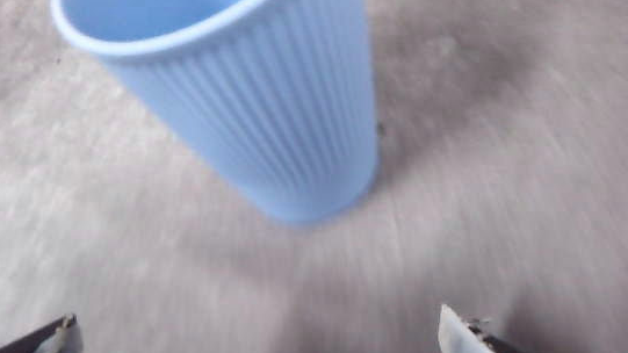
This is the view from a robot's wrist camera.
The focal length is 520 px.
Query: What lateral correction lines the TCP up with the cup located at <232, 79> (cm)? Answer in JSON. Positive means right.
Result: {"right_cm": -0.8}
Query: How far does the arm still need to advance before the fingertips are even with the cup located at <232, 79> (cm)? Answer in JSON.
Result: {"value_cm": 1.4}
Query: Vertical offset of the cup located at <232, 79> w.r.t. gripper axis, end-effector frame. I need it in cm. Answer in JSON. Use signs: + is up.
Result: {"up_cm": 6.0}
